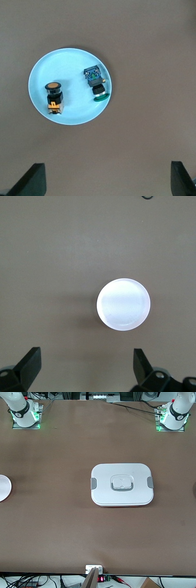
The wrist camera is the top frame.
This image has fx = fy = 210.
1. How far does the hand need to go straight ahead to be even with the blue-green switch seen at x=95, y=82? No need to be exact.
About 12 in
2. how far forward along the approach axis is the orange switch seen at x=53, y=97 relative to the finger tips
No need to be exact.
About 12 in
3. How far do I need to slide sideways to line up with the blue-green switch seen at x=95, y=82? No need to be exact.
Left 2 in
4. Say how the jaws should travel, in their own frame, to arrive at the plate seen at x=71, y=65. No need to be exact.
Left 4 in; up 3 in; forward 13 in
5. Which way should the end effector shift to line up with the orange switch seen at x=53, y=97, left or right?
Left
